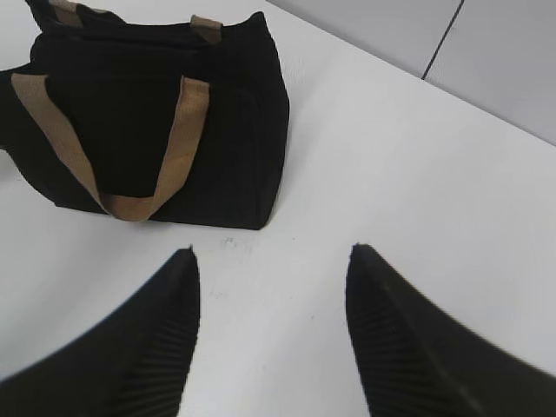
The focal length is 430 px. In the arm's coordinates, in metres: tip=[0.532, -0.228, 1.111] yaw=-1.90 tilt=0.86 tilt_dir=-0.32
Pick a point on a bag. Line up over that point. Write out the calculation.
Bag: pixel (135, 123)
Where the gripper would land: (273, 360)
Offset right in the picture ≈ -0.116 m
Offset up in the picture ≈ 0.179 m
Picture right, in the arm's axes = (cos(yaw), sin(yaw)) = (cos(-1.90), sin(-1.90)) = (-0.323, -0.946)
Picture up, in the arm's axes = (-sin(yaw), cos(yaw)) = (0.946, -0.323)
Move = offset right × picture right + offset up × picture up = -0.116 × (-0.323, -0.946) + 0.179 × (0.946, -0.323) = (0.207, 0.052) m
New position = tip + move = (0.532, -0.228) + (0.207, 0.052) = (0.739, -0.176) m
Distance to move = √(0.207² + 0.052²) = 0.213 m
Lined up before the move (within 0.02 m)? 0.213 ≥ 0.02, so no
